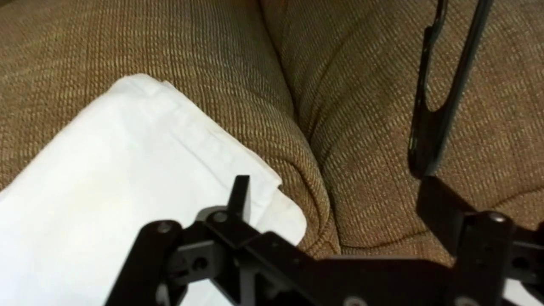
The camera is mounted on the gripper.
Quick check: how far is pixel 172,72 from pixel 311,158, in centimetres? 14.8
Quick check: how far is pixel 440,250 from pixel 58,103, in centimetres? 35.0
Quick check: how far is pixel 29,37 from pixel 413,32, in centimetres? 36.9
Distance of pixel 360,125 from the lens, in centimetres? 27.6
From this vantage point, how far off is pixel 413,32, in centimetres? 28.0
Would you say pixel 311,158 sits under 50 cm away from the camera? Yes
